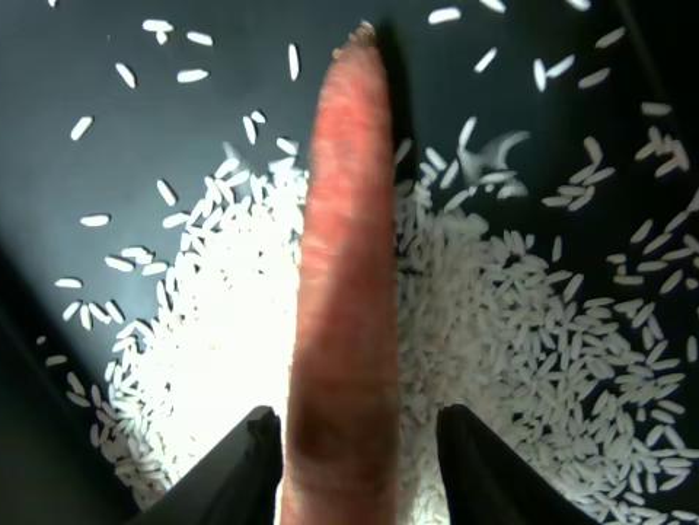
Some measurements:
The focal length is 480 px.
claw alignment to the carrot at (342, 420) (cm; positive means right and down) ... -0.1, -0.4
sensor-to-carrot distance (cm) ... 9.3
